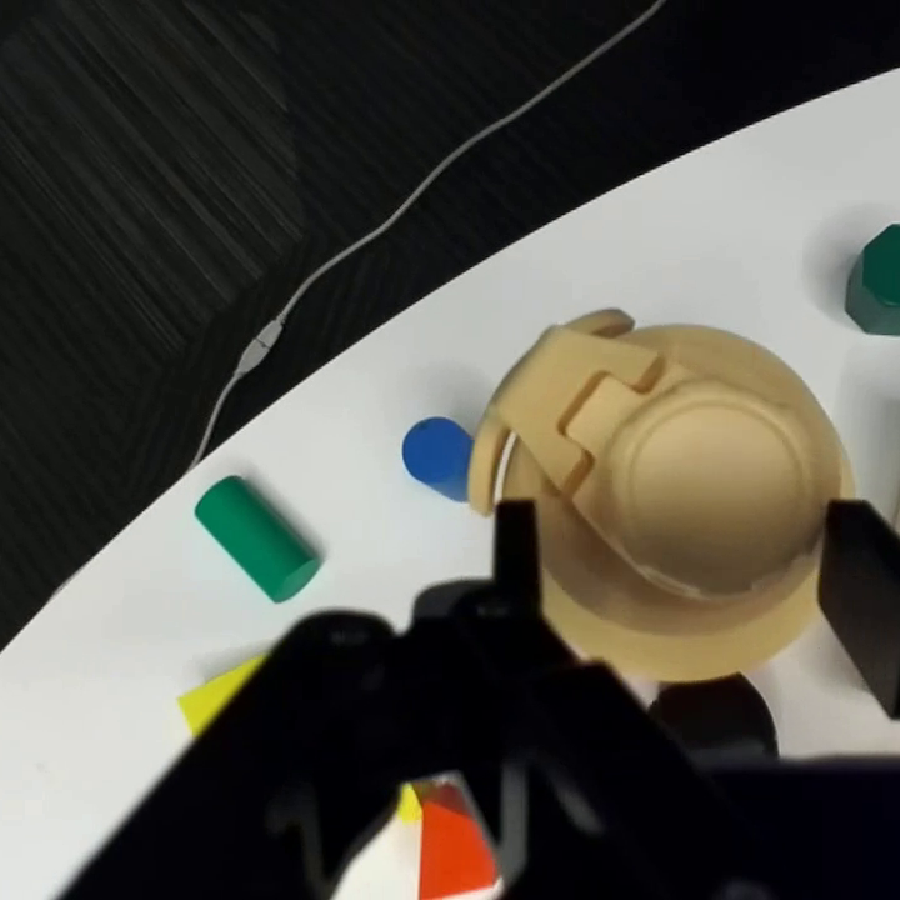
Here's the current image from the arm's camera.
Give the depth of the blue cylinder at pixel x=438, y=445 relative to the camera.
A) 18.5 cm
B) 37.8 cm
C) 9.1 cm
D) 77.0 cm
B
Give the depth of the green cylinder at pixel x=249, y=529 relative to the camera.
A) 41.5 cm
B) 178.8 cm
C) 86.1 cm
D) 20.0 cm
A
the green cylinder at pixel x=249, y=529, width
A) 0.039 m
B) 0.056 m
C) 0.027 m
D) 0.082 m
C
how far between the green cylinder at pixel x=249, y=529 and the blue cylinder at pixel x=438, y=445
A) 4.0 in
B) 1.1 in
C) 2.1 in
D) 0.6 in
A
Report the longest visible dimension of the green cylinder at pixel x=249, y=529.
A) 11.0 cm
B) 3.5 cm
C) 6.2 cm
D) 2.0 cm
C
